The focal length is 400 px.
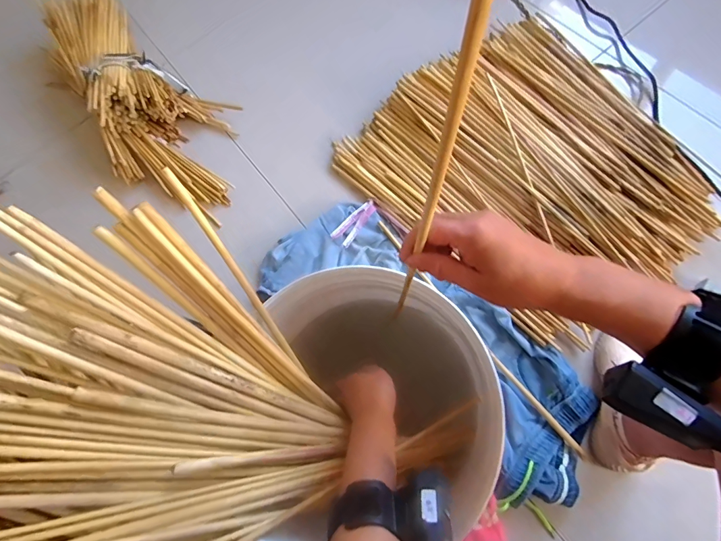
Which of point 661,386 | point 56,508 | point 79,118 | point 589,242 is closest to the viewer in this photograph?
point 661,386

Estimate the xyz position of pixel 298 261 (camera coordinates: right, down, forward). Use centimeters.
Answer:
(-13.1, -2.1, 85.2)

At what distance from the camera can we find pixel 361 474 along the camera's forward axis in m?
0.361

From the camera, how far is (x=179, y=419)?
15.83 inches

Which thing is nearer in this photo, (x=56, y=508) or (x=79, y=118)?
(x=56, y=508)

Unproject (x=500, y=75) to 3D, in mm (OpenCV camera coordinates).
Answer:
(314, -438, 872)

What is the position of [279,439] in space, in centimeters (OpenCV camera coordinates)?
(-8.5, 17.6, 43.8)

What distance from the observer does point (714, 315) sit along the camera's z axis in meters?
0.267

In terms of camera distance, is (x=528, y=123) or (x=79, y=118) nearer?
(x=528, y=123)

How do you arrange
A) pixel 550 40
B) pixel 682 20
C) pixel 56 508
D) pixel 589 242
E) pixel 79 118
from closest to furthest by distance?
pixel 56 508
pixel 589 242
pixel 550 40
pixel 79 118
pixel 682 20

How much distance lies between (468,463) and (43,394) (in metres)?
0.446

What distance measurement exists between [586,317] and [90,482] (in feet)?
1.434

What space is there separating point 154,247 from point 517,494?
65.5 centimetres

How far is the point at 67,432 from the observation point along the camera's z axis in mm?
364

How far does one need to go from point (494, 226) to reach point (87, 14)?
4.050 feet

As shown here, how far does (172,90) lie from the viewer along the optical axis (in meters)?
0.981

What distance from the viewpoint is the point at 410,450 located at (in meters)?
0.498

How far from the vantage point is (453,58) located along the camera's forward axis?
906mm

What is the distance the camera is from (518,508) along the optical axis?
697mm

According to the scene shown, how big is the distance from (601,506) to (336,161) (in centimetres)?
81.3

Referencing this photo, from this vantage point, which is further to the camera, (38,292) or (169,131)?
(169,131)

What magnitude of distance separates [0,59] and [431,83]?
1962 millimetres

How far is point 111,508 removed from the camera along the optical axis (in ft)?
1.221
